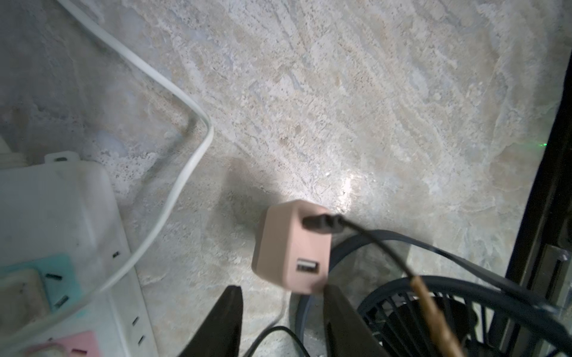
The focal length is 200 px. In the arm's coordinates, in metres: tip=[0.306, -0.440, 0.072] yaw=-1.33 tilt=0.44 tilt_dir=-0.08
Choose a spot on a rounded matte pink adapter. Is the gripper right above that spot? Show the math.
Rounded matte pink adapter: at (288, 247)
Spot straight below the gripper: (271, 244)
Error right in the picture: about 0.003 m
Error up in the picture: about 0.020 m
Picture right, in the arm's axes = (cos(yaw), sin(yaw)) = (cos(-1.33), sin(-1.33)) = (0.238, -0.971)
Picture up, in the arm's axes = (-sin(yaw), cos(yaw)) = (0.971, 0.238)
Move = error right * picture right + error up * picture up = 0.003 * (0.238, -0.971) + 0.020 * (0.971, 0.238) = (0.020, 0.002) m
Target = tip + move = (0.306, -0.440) + (0.020, 0.002) = (0.326, -0.438) m
Distance to move = sqrt(0.020^2 + 0.002^2) = 0.02010 m
Lined up (within 0.02 m)? 0.02010 >= 0.02, so no
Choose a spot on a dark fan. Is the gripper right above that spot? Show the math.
Dark fan: at (399, 311)
Spot straight below the gripper: (271, 244)
Error right in the picture: about 0.077 m
Error up in the picture: about -0.029 m
Picture right, in the arm's axes = (cos(yaw), sin(yaw)) = (cos(-1.33), sin(-1.33)) = (0.238, -0.971)
Picture up, in the arm's axes = (-sin(yaw), cos(yaw)) = (0.971, 0.238)
Move = error right * picture right + error up * picture up = 0.077 * (0.238, -0.971) + (-0.029) * (0.971, 0.238) = (-0.010, -0.082) m
Target = tip + move = (0.306, -0.440) + (-0.010, -0.082) = (0.296, -0.522) m
Distance to move = sqrt((-0.010)^2 + (-0.082)^2) = 0.083 m
Lined up (within 0.02 m)? 0.083 >= 0.02, so no
